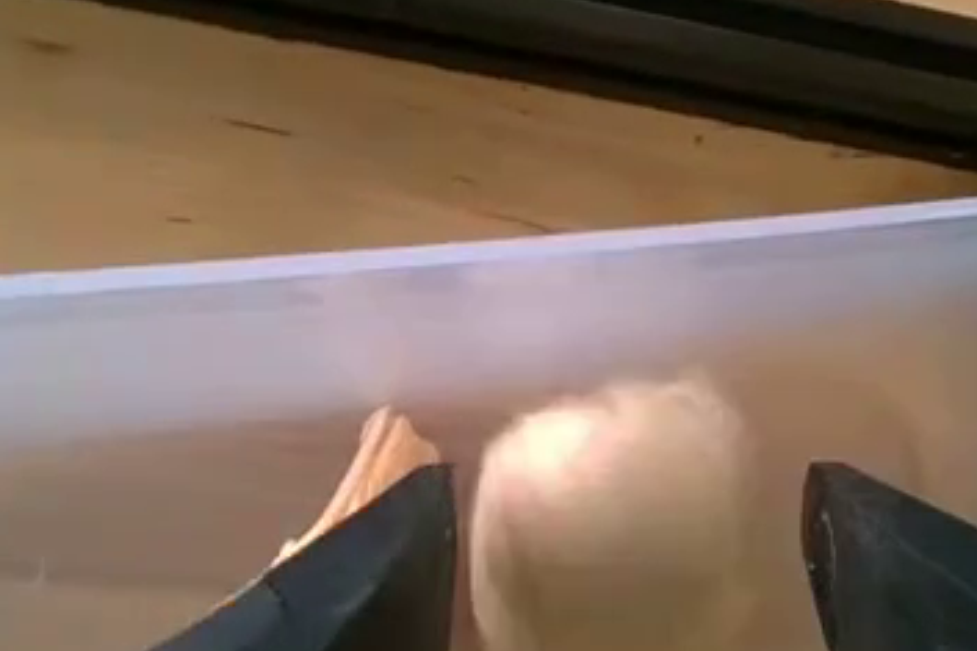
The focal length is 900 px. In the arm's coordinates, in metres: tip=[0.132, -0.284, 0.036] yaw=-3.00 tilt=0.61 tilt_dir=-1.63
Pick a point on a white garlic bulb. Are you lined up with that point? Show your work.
White garlic bulb: at (615, 544)
Where the gripper would land, going straight down: (598, 517)
Gap right in the image ≈ 0.002 m
Gap up in the image ≈ -0.004 m
Image right, in the arm's axes = (cos(yaw), sin(yaw)) = (cos(-3.00), sin(-3.00)) = (-0.990, -0.141)
Image up, in the arm's axes = (-sin(yaw), cos(yaw)) = (0.141, -0.990)
Move = gap right · image right + gap up · image up = 0.002 · (-0.990, -0.141) + (-0.004) · (0.141, -0.990) = (-0.003, 0.004) m
New position = tip + move = (0.132, -0.284) + (-0.003, 0.004) = (0.129, -0.280) m
Distance to move = √((-0.003)² + 0.004²) = 0.005 m
Lined up (within 0.02 m)? 0.005 < 0.02, so yes
